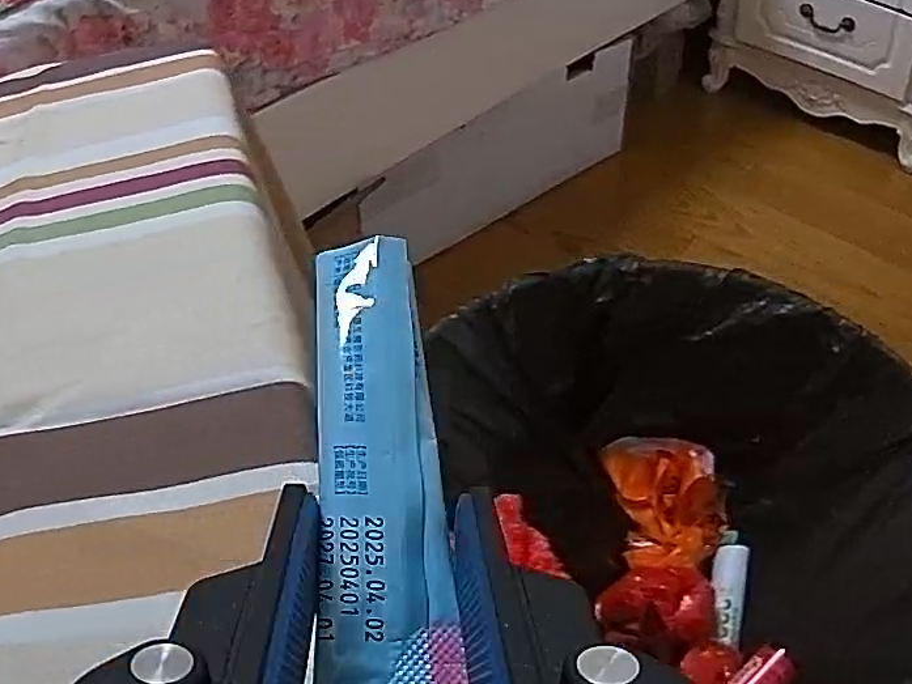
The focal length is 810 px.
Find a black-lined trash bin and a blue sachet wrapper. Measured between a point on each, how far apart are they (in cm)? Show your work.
Black-lined trash bin: pixel (886, 385), depth ≈ 32.0 cm
Blue sachet wrapper: pixel (376, 440), depth ≈ 12.5 cm
Difference in the image plane ≈ 23.1 cm
Depth difference = 32.0 - 12.5 = 19.5 cm
Straight-line distance = √(difference in the image plane² + depth difference²) = √(23.1² + 19.5²) = 30.2 cm
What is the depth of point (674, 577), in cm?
33.3
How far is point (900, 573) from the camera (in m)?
0.279
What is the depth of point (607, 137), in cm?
147.8
